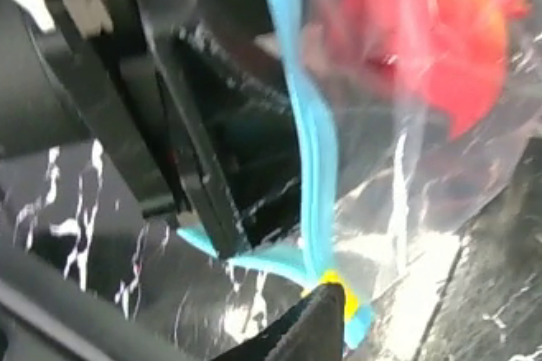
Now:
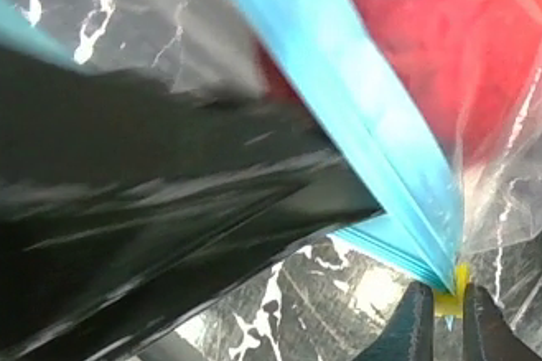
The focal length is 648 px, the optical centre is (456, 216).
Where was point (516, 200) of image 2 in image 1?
[429, 197]
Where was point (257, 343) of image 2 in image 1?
hidden
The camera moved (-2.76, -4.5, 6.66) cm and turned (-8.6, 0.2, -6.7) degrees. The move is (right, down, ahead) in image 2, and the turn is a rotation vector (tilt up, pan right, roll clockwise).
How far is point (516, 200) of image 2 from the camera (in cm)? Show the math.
Match in image 1: (429, 197)
Lens distortion: small
With the camera's turn undone = (429, 197) rotated by (8.6, -0.2, 6.7) degrees = (434, 95)
Shift in y = 95 − 200 = -105 px
Pixels from centre = 95 − 216 = -121 px
Depth = (focal length × move down − pixels from centre × move ahead) ÷ shift = (648 × (-4.5) − (-121) × 6.66) ÷ (-105) = (-2916 − (-805.86)) ÷ (-105) = -2110.14 ÷ (-105) = 20.1 cm
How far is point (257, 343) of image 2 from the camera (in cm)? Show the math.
Match in image 1: hidden, so can't triangulate
Estimated depth ≈ 25.1 cm
